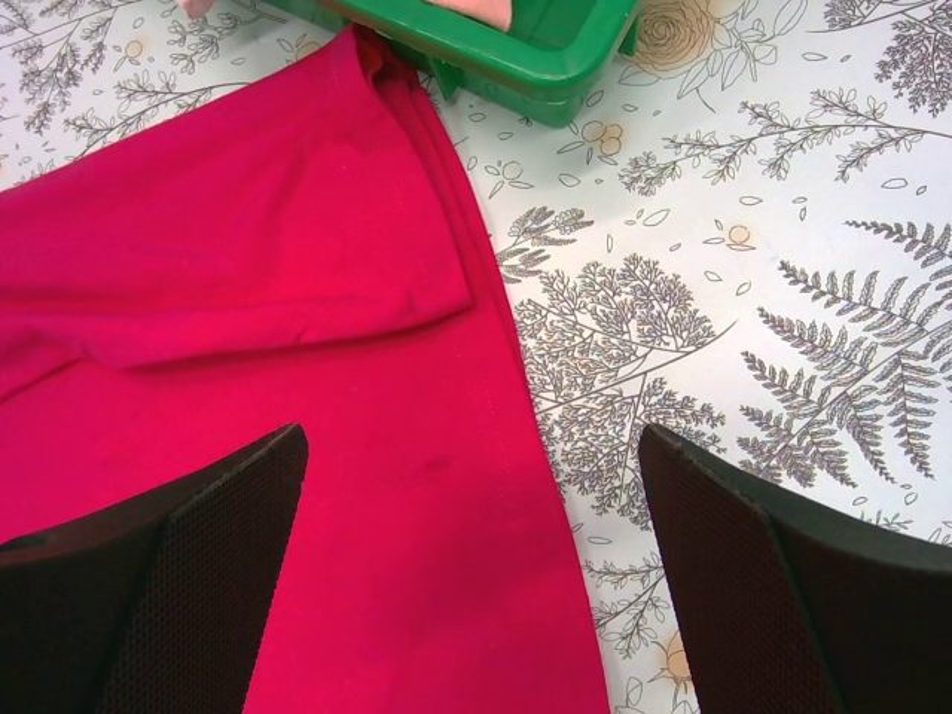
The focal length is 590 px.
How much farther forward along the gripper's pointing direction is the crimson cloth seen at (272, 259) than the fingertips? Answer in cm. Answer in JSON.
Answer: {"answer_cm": 11.6}
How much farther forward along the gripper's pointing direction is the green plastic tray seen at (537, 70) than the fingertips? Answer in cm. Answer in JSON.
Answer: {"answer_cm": 10.6}
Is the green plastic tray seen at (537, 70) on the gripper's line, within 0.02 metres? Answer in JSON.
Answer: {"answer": false}
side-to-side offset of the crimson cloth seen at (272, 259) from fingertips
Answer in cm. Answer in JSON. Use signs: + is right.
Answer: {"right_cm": -8.8}
